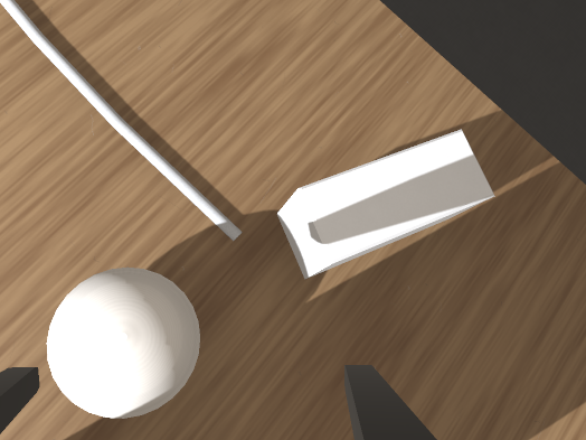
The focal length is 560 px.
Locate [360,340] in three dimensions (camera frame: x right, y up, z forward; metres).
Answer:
(0.033, -0.058, 0.268)

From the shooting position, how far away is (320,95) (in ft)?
0.972

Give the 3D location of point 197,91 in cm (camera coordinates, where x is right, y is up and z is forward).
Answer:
(-4.8, 6.5, 28.0)

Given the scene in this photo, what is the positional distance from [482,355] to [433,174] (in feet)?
0.327

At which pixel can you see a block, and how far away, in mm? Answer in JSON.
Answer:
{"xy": [381, 202], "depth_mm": 240}

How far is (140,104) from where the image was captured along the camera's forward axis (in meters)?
0.271

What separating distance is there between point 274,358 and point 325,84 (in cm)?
14.5

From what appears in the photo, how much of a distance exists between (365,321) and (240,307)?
2.41 inches

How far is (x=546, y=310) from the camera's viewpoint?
11.69 inches

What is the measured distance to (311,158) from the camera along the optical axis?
286 mm

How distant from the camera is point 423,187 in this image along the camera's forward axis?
247 millimetres

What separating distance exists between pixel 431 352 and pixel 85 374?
0.164 m

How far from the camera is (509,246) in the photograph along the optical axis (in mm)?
301

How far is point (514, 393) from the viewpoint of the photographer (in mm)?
281

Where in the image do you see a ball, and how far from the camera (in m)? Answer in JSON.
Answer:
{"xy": [123, 343], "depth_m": 0.189}

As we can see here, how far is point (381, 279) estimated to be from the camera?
279 millimetres
